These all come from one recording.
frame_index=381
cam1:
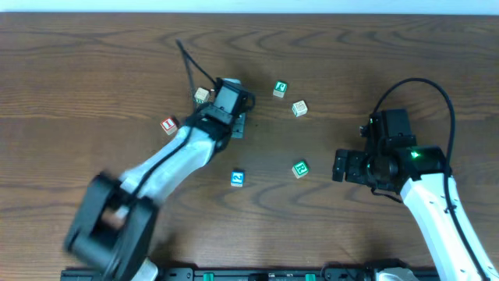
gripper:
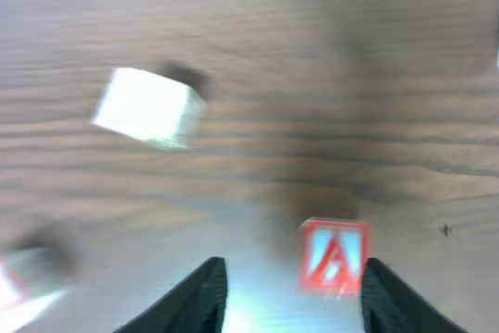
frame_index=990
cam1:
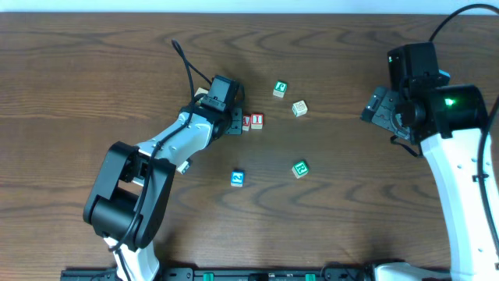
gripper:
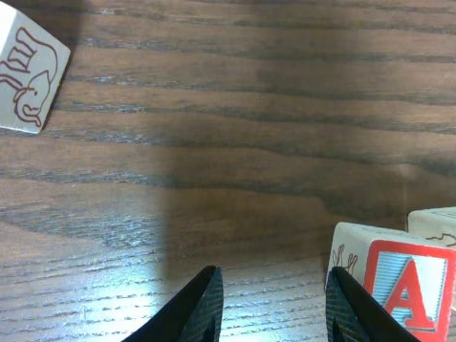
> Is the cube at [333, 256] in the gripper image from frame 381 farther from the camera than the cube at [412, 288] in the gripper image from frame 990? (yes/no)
yes
